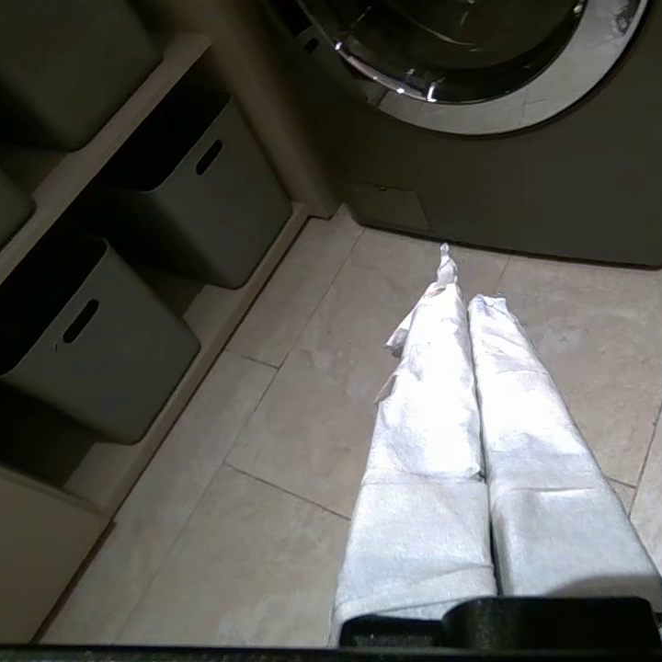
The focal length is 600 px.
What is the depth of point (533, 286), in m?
1.130
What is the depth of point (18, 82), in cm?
84.2
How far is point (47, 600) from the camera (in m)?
1.035
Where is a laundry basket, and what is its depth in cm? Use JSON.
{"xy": [76, 336], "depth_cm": 96.9}
